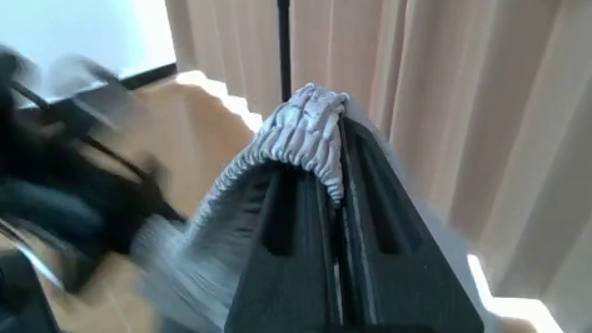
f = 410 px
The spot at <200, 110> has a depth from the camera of 166.3 cm.
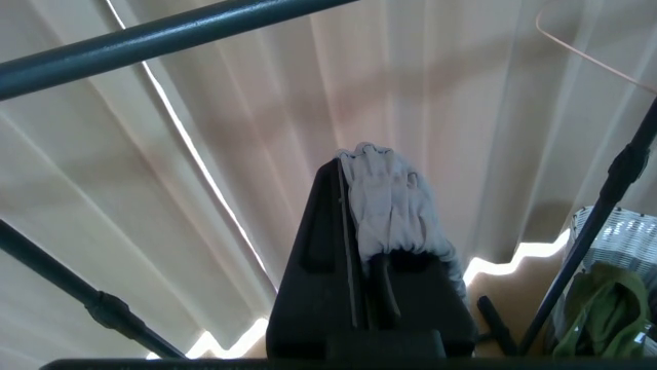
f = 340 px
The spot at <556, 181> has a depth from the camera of 89.5 cm.
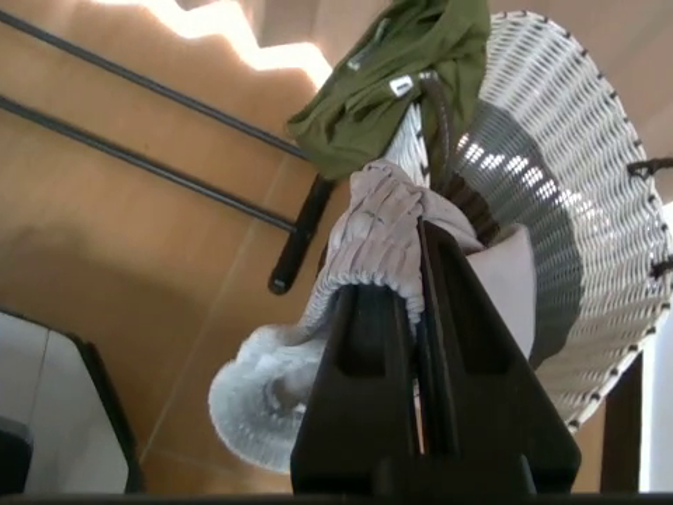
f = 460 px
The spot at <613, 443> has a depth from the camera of 81.0 cm.
